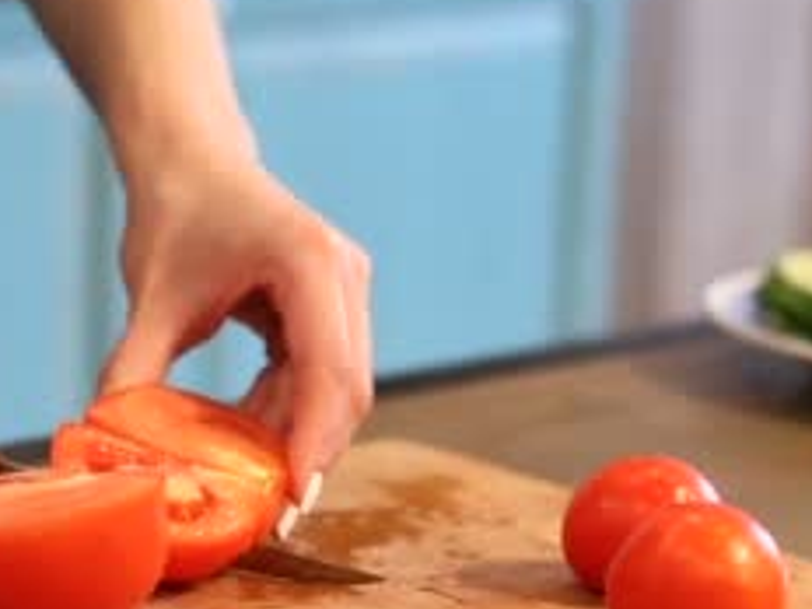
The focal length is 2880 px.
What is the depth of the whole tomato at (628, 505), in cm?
111.8
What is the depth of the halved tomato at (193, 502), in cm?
111.7
